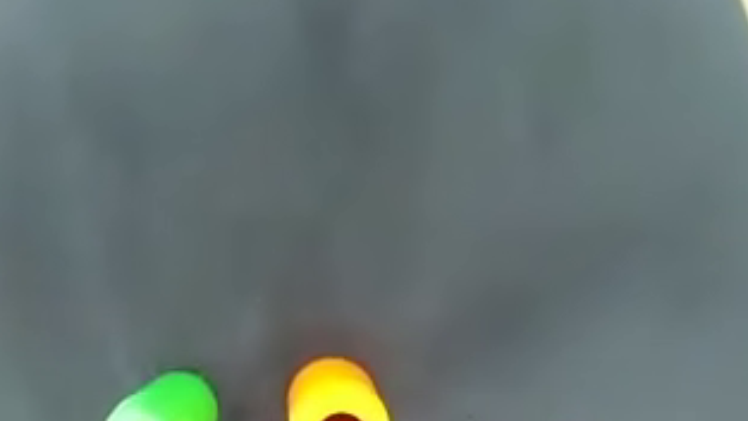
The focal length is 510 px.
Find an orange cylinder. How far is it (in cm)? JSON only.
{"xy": [338, 412], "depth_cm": 14.4}
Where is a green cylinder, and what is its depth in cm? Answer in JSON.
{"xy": [178, 405], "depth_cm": 14.5}
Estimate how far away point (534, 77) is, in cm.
20.4
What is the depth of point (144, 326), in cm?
17.7
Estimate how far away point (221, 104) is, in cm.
18.8
